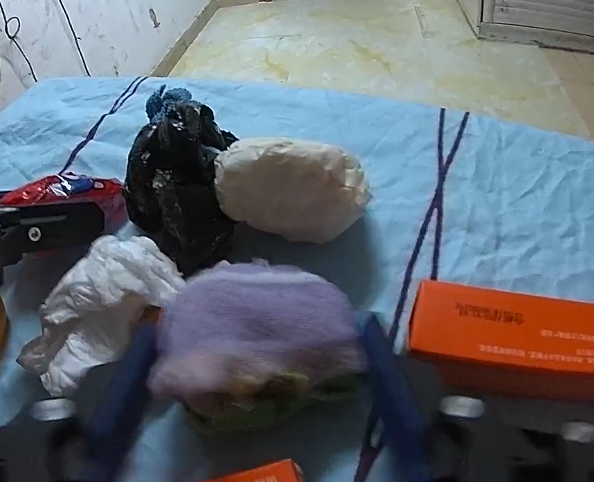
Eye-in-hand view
Going straight from the black plastic bag at pixel (178,179) to the point at (94,308) covers 5.5 centimetres.
As for the black plastic bag at pixel (178,179) and the point at (122,383), the farther away is the black plastic bag at pixel (178,179).
The range from the camera to the point at (557,14) is 151.9 centimetres.
The cream wad at pixel (294,184) sits 13.8 centimetres from the camera.
The point at (94,308) lies at roughly 12.4 centimetres from the camera.
The distance from the camera to the point at (291,14) comes out to 208.7 centimetres.
